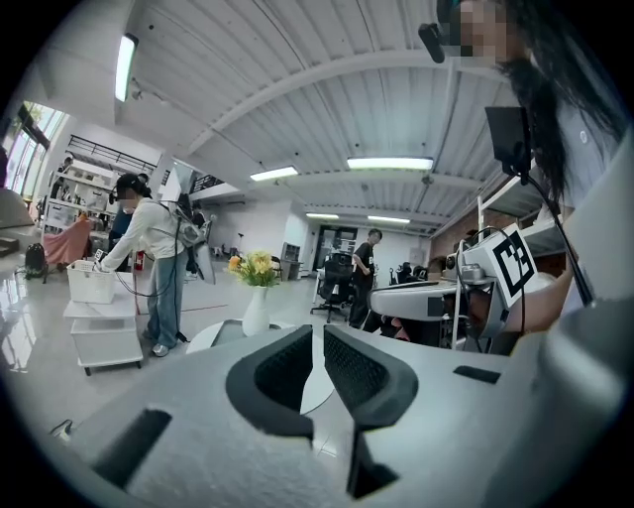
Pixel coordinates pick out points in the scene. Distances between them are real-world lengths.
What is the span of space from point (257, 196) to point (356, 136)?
4.203 m

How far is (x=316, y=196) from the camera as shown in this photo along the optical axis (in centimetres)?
450.0

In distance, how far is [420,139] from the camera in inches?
61.41

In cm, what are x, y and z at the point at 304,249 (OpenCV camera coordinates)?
(-45.9, -16.3, 532.1)

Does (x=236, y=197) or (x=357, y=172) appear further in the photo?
(x=236, y=197)

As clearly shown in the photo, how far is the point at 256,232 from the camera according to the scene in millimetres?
5108

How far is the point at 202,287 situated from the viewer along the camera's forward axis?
2447mm

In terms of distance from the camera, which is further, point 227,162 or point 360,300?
point 227,162

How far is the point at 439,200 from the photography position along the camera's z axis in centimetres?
296.2

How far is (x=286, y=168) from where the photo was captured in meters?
2.468

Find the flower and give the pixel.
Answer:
[258, 268]

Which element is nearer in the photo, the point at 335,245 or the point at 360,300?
the point at 360,300

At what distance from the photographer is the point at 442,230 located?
3.820 meters

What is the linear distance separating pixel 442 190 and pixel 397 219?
1.524m

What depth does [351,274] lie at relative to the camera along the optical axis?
2.438 m

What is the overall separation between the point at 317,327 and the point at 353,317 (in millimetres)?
555

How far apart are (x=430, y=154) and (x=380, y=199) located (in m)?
2.052

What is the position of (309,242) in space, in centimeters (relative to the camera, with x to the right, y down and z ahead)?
(-28.6, -41.8, 538.7)
